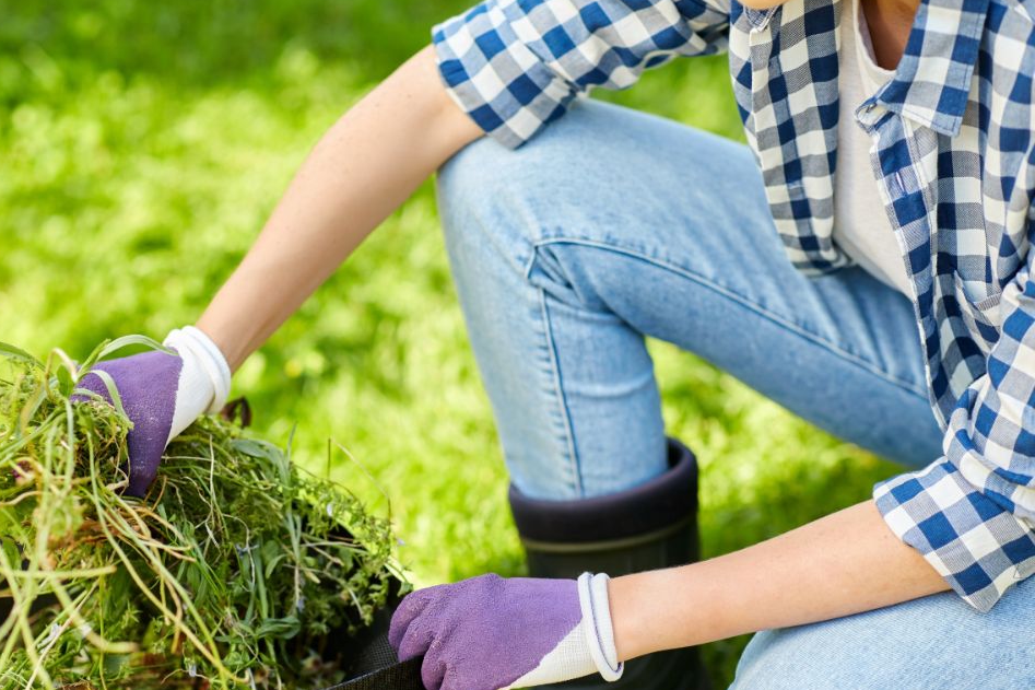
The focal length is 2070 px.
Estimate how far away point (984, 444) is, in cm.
137.6
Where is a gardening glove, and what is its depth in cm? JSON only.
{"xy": [506, 634], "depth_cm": 144.4}
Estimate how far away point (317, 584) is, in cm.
156.5
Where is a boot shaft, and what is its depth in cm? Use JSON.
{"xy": [614, 525], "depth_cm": 168.8}
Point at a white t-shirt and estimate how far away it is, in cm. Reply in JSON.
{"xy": [858, 161], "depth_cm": 154.9}
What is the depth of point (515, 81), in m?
1.645
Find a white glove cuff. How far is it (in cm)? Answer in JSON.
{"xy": [600, 624], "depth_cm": 144.5}
